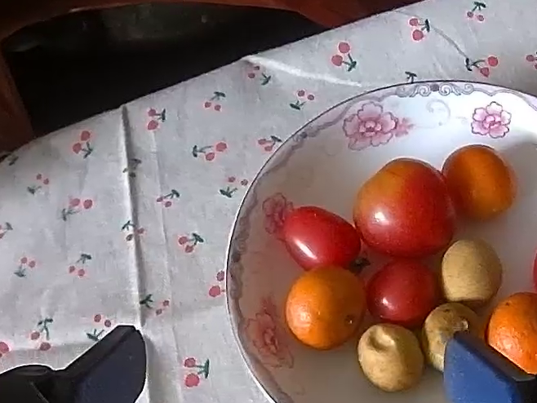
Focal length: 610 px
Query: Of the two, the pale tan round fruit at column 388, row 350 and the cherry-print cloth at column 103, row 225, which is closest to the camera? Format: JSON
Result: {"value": "pale tan round fruit"}
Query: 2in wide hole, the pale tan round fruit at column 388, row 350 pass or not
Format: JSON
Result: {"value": true}
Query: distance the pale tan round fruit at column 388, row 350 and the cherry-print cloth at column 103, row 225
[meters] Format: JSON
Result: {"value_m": 0.168}
